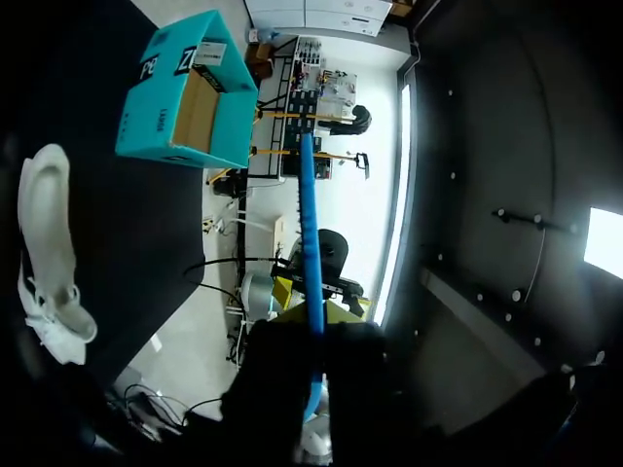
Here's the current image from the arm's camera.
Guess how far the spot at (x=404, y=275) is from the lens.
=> About 3.238 m.
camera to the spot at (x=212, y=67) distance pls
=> About 0.372 m.
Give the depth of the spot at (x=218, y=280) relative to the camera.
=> Around 2.442 m.
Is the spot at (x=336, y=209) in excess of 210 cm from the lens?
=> yes
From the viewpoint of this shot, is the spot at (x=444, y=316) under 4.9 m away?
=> yes
